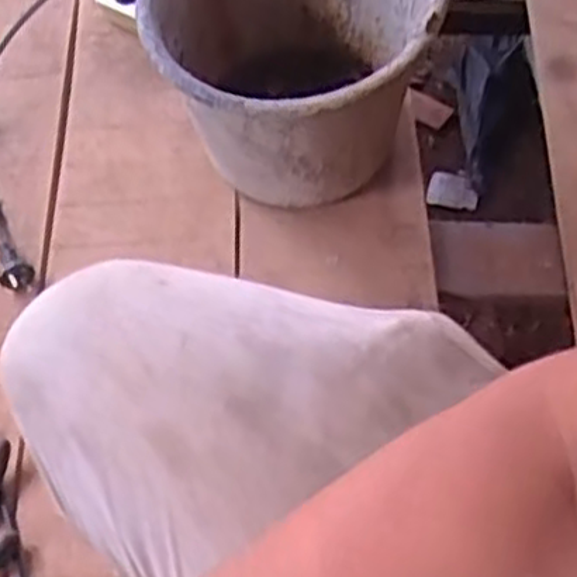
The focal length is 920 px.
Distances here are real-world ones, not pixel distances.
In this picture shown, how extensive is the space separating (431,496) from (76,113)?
0.818 m

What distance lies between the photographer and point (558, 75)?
1.003 m

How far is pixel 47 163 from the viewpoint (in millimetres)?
1006

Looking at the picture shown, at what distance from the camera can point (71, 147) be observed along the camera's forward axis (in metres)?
1.007

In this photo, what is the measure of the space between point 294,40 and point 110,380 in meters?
0.668

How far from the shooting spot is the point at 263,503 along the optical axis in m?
0.405

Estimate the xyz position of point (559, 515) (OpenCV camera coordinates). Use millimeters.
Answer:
(90, 76, 301)

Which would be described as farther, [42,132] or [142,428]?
[42,132]

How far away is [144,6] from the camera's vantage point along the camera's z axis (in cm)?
84.8

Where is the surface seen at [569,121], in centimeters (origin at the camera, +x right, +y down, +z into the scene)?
(29.5, -17.5, 96.9)

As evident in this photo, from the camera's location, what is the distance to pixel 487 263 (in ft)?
2.954

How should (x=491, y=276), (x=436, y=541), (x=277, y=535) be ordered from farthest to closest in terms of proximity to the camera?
(x=491, y=276)
(x=277, y=535)
(x=436, y=541)

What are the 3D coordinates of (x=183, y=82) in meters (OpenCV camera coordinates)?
(-0.089, -0.175, 0.787)

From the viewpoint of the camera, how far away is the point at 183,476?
417mm

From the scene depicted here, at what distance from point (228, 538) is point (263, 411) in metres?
0.059

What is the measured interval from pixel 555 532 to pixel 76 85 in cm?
87.4

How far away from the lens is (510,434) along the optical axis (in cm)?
30.6

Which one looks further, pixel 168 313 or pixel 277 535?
pixel 168 313

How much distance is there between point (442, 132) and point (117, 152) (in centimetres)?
110.2

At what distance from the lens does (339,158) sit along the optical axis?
874 millimetres

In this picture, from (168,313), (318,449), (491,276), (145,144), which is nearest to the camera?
(318,449)

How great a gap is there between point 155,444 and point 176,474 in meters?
0.018

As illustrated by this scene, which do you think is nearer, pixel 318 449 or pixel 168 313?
pixel 318 449
